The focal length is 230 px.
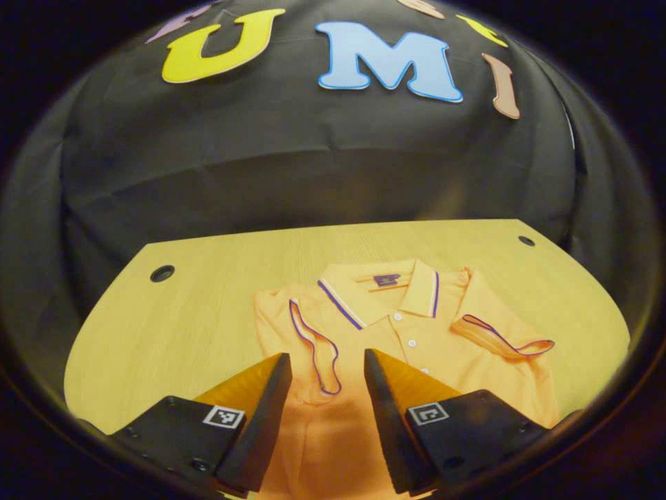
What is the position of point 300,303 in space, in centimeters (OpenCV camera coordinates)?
(-4.1, 7.7, 27.5)

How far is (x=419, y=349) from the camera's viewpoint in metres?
0.208

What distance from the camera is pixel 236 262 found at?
0.375 metres

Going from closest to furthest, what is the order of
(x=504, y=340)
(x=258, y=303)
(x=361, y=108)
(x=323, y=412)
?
(x=323, y=412)
(x=504, y=340)
(x=258, y=303)
(x=361, y=108)

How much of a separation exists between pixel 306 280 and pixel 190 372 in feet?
0.729

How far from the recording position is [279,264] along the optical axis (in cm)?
37.0

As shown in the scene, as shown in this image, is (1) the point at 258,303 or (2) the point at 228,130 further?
(2) the point at 228,130

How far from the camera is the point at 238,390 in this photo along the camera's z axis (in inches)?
3.43

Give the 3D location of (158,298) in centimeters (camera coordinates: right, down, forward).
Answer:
(-28.9, 8.9, 27.7)

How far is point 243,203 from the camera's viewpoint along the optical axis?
49.7cm

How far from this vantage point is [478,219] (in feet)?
1.772

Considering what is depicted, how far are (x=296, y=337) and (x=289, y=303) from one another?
5.5 centimetres

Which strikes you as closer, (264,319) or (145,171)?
(264,319)

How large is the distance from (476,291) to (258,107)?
1.924 feet

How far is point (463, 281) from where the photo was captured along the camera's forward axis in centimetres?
29.8

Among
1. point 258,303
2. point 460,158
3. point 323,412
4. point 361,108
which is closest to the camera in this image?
point 323,412

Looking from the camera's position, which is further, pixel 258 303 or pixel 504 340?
pixel 258 303

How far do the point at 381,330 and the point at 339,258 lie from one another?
0.569 feet

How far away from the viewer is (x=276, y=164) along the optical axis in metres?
0.459

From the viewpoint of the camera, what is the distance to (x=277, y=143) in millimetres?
435

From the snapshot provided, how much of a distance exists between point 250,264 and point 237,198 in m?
0.225

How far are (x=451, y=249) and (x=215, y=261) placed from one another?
0.459 metres

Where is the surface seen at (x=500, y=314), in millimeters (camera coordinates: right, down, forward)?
(227, 95, 225)
